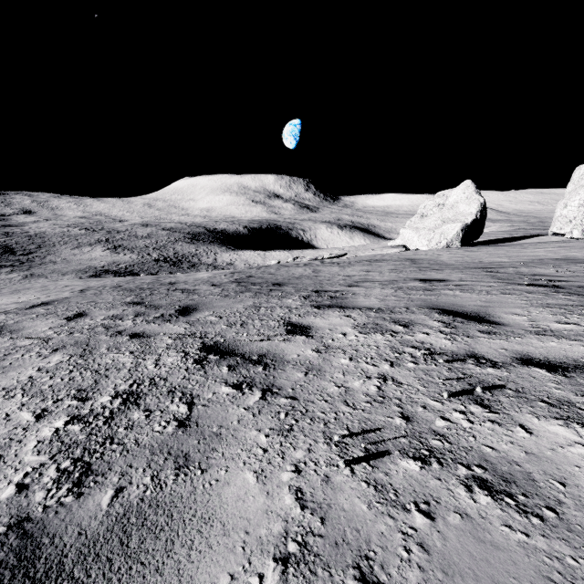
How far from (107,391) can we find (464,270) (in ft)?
31.3

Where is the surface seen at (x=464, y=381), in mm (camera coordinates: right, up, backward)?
(1235, -642, -2086)

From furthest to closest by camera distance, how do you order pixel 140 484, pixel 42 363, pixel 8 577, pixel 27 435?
1. pixel 42 363
2. pixel 27 435
3. pixel 140 484
4. pixel 8 577

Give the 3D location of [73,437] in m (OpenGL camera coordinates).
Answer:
(-1.28, -0.85, -1.71)

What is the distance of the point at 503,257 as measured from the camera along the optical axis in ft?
38.5

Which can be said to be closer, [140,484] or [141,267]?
[140,484]

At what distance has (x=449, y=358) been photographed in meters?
2.46

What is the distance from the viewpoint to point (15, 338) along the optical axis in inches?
153

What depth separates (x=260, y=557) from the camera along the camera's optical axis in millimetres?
1013

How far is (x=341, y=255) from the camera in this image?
74.9 feet

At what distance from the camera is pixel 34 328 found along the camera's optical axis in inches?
173

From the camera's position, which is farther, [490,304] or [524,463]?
[490,304]

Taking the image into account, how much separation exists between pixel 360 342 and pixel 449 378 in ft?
3.15

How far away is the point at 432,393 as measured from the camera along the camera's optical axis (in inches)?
78.2

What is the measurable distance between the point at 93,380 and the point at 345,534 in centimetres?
231

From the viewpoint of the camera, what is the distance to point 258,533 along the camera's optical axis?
3.59 feet

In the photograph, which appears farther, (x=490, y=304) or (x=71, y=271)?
(x=71, y=271)

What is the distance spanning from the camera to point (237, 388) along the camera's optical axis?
221 cm

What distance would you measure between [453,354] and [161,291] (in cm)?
745

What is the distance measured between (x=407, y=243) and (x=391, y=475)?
26.3 m

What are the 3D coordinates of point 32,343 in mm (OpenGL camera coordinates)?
(-3226, -641, -3629)

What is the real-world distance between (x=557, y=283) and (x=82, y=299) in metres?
10.3

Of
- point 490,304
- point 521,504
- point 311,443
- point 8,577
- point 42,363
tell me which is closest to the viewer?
point 8,577
